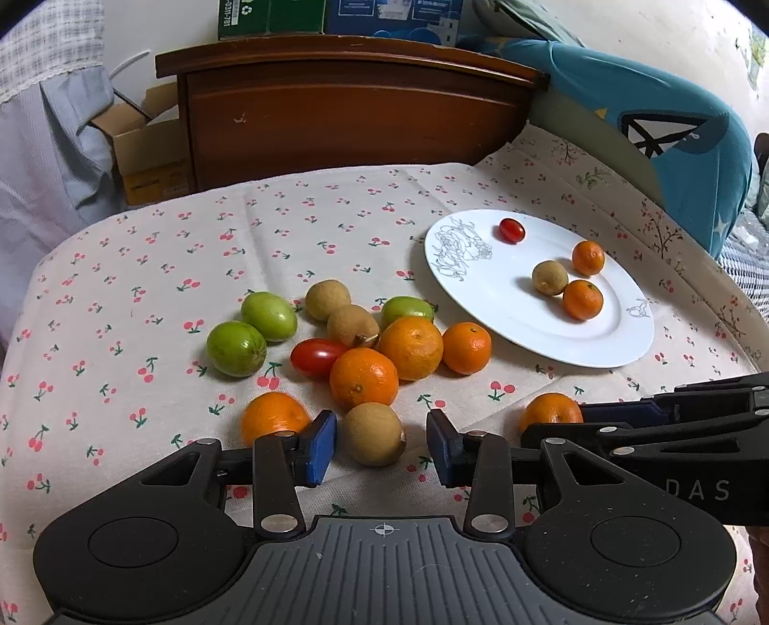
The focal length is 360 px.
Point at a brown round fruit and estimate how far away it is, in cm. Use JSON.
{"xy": [375, 434], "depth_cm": 14.3}
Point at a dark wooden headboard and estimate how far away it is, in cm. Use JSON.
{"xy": [346, 111], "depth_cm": 36.5}
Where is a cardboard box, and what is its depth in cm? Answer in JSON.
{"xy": [144, 154], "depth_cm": 40.2}
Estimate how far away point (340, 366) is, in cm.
16.5
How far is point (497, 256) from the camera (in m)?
0.289
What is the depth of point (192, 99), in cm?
29.5
